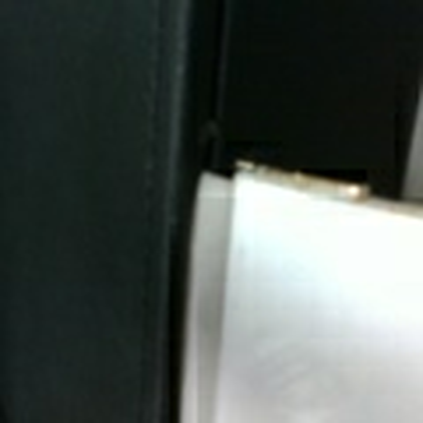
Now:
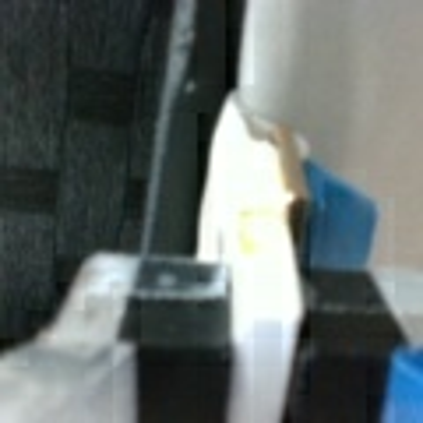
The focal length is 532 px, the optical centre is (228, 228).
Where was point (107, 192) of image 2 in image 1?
out of view
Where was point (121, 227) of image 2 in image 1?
out of view
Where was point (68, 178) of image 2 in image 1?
out of view
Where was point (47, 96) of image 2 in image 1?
out of view
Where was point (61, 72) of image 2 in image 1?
out of view
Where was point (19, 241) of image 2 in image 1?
out of view
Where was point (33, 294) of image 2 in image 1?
out of view
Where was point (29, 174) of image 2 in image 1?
out of view
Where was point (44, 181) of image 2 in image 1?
out of view
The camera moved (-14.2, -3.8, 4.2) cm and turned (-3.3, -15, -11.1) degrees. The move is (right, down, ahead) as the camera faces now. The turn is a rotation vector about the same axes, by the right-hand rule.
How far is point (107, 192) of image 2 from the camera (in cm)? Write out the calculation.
Match in image 1: out of view, so can't triangulate
Depth ≈ 31.8 cm
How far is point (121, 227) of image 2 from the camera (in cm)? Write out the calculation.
Match in image 1: out of view, so can't triangulate
Depth ≈ 33.2 cm
